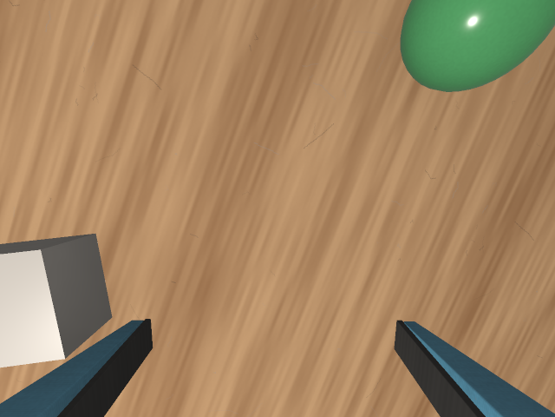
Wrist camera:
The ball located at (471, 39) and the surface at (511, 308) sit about 11.7 centimetres from each other.
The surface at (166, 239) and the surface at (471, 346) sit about 14.7 centimetres from each other.
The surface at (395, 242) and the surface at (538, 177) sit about 6.9 centimetres from each other.
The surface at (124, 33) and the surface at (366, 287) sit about 14.0 centimetres from each other.
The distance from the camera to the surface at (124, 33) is 8.7 centimetres.
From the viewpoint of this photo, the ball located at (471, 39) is 6.3 centimetres away.
